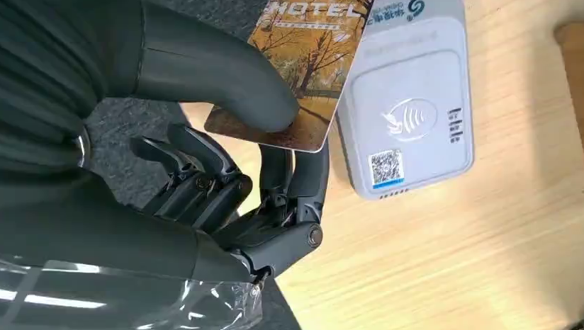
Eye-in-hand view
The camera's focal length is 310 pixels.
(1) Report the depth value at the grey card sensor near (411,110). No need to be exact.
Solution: 193 millimetres
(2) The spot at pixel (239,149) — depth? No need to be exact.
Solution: 231 millimetres
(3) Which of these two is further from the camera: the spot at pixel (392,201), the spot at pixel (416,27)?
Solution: The spot at pixel (392,201)
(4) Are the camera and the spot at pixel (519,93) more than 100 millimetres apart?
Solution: Yes
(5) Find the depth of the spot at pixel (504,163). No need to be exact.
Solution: 243 millimetres
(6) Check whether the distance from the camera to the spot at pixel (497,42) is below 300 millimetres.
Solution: Yes
